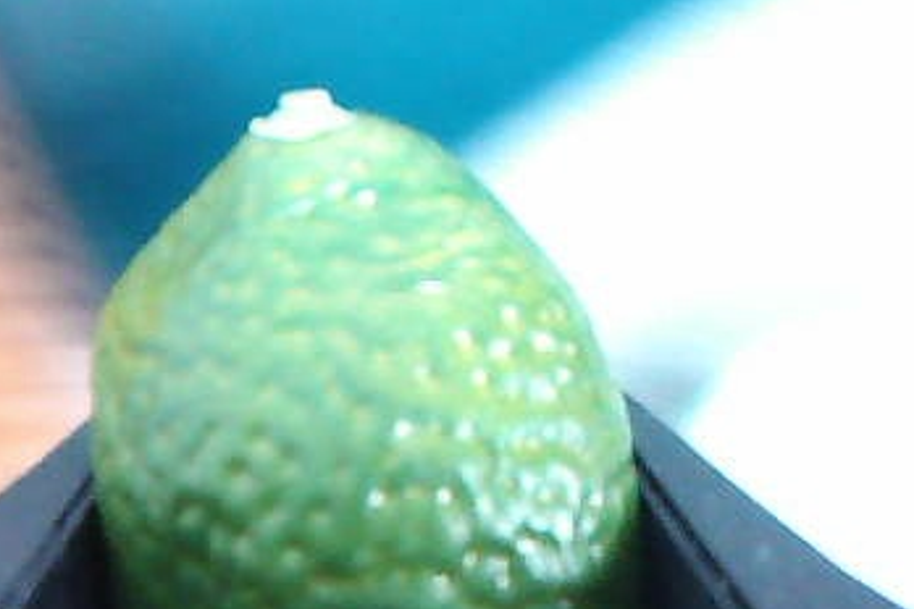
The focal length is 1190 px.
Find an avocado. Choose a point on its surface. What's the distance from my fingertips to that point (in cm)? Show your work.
Where the fingertips would meet: at (386, 429), depth: about 12.3 cm
Avocado: at (363, 431), depth: about 8.4 cm
Ahead = object depth - fingertip depth = 8.4 - 12.3 = -3.9 cm
Right of the fingertips: about -0.2 cm
Down from the fingertips: about -0.9 cm
Total distance = sqrt(ahead^2 + right^2 + down^2) = sqrt((-3.9)^2 + (-0.2)^2 + (-0.9)^2) = 4.0 cm
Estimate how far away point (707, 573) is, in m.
0.087
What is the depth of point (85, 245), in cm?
29.5
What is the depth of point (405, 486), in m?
0.083
